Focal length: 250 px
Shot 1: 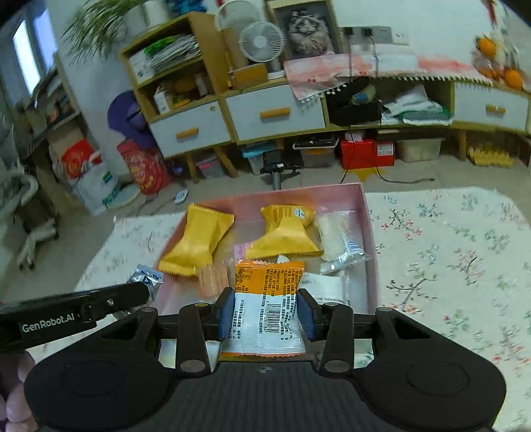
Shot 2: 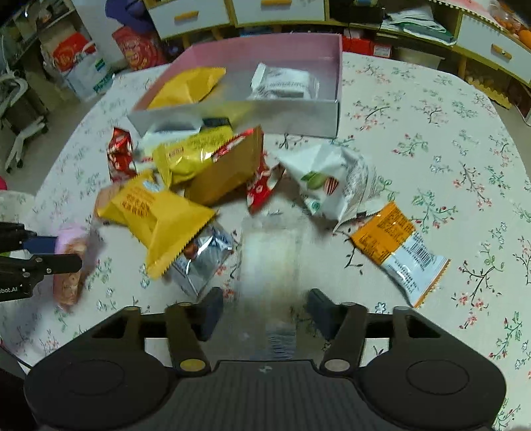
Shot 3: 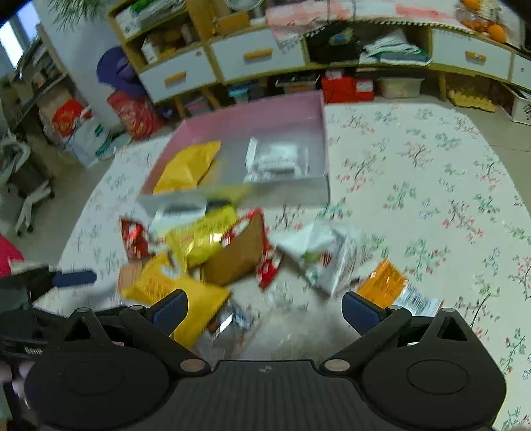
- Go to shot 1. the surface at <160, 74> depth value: 81 cm.
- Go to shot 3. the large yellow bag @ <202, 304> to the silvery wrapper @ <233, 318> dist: 3 cm.
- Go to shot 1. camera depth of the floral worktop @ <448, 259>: 23 cm.
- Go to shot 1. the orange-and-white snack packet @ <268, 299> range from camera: 13 cm.
